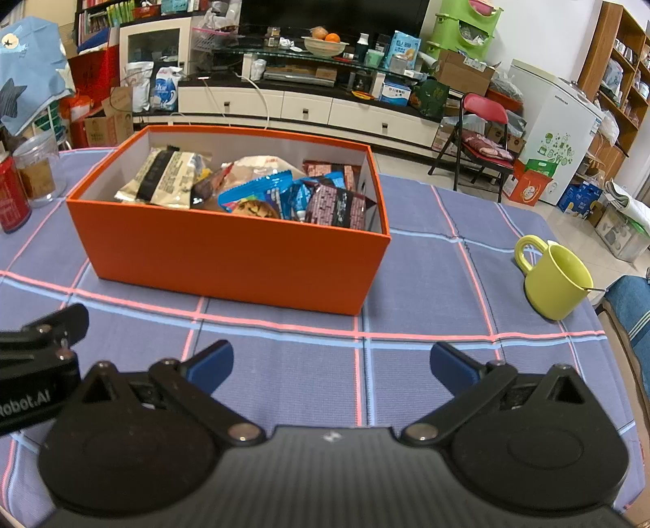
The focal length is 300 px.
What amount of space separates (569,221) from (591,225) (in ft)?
1.43

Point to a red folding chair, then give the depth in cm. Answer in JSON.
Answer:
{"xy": [486, 108], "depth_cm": 121.8}

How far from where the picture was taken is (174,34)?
42.65 inches

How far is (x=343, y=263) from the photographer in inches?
9.48

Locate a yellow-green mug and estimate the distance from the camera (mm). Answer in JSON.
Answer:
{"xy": [555, 280], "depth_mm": 317}

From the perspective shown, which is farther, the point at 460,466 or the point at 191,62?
the point at 191,62

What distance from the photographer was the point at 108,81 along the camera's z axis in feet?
3.62

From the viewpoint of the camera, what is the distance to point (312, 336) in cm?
27.0

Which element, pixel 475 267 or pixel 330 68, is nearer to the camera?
pixel 475 267

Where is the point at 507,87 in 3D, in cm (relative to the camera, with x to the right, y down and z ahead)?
(98.4, -104.0, 129.6)

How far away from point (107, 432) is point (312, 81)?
63.80 inches

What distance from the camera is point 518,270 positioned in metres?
0.41

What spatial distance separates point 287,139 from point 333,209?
5.77 inches

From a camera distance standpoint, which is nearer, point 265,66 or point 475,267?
point 475,267

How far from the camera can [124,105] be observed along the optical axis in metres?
1.15

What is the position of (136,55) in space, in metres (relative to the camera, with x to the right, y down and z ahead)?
(-1.153, -1.235, 1.124)

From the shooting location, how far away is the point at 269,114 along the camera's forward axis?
1.37m

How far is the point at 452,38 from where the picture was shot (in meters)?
1.30

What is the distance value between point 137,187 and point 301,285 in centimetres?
16.9
